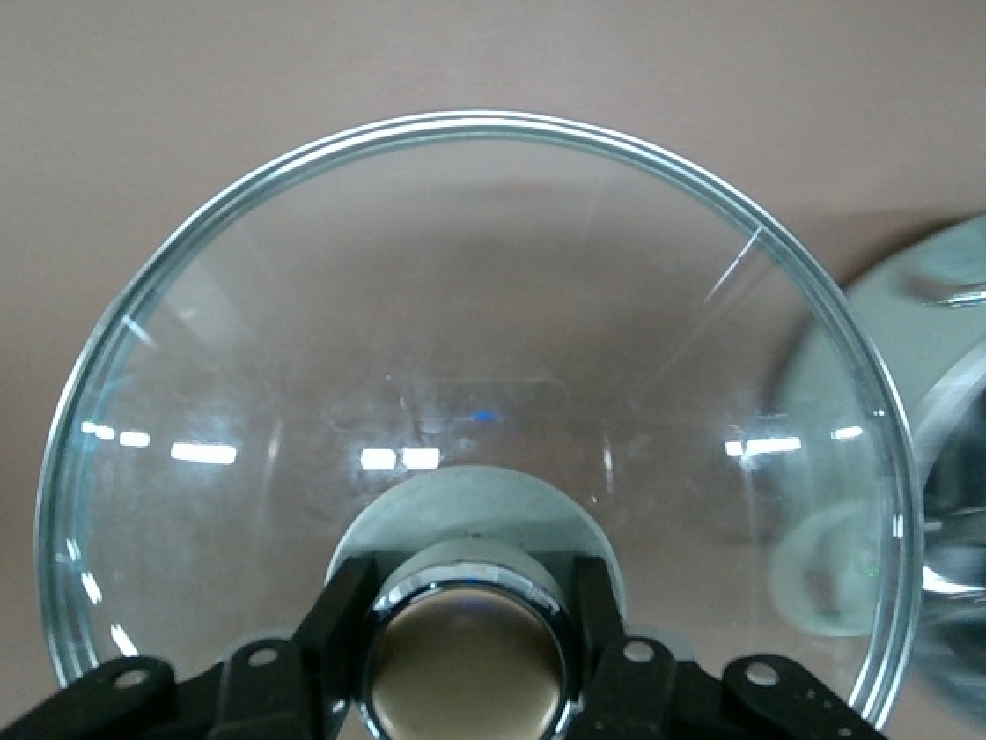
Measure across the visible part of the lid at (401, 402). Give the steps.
True span ≈ 23.5 cm
Edge pixels: (69, 385), (904, 429)
Span in pixels = √((904 − 69)² + (429 − 385)²) = 836 px
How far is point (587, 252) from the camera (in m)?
0.360
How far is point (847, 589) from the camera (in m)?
0.340
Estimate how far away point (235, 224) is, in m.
0.201
